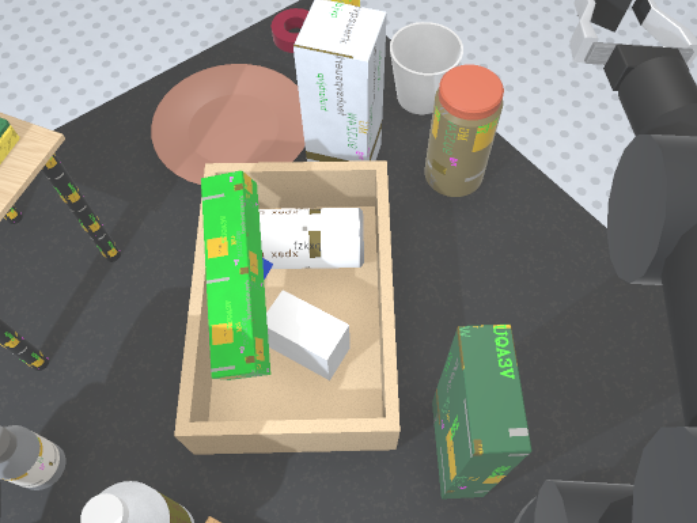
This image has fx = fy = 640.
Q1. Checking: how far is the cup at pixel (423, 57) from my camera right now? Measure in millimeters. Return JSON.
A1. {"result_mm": 841}

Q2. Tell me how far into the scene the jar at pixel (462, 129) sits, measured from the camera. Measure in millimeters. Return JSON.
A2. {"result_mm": 665}

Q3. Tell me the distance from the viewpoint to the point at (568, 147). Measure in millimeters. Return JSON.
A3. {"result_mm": 1629}

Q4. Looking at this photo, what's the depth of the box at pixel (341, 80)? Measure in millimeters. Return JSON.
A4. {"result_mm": 639}

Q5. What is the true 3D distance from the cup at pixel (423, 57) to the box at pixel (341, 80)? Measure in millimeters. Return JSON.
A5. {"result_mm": 243}

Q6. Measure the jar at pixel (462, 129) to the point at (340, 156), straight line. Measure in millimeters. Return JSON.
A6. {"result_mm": 152}

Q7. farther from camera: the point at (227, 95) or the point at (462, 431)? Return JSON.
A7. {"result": "point at (227, 95)"}

